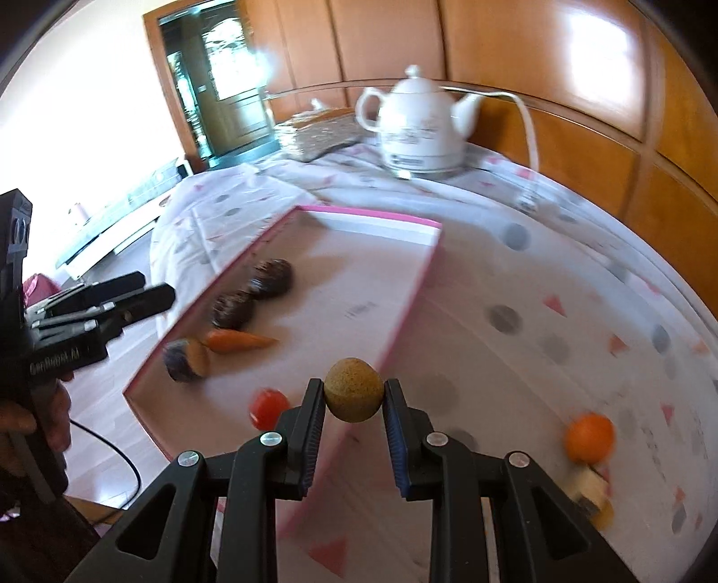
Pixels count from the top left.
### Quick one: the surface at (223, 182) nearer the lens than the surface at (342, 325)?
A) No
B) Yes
A

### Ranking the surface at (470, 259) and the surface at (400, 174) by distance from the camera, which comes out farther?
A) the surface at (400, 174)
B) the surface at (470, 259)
A

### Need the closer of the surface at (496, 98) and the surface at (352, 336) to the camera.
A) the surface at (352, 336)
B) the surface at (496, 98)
A

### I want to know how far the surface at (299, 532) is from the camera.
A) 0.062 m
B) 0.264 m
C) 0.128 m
C

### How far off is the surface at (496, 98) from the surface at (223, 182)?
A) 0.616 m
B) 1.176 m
A

